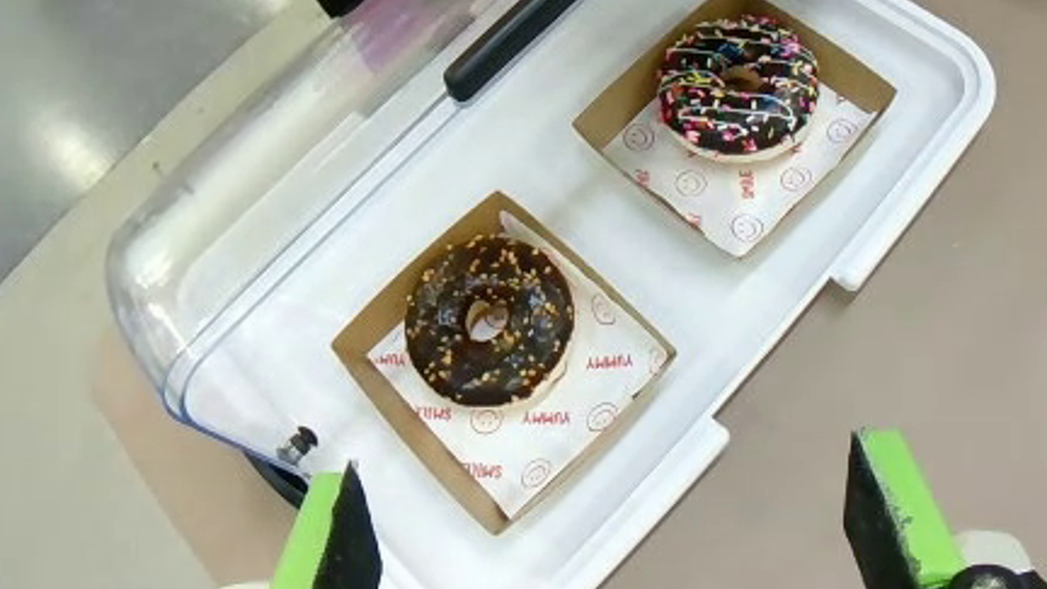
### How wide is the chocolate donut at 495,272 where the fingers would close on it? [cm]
About 9.1 centimeters.

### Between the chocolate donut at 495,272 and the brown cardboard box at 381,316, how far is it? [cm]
About 7.0 centimeters.

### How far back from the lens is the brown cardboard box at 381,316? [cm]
About 47.5 centimeters.

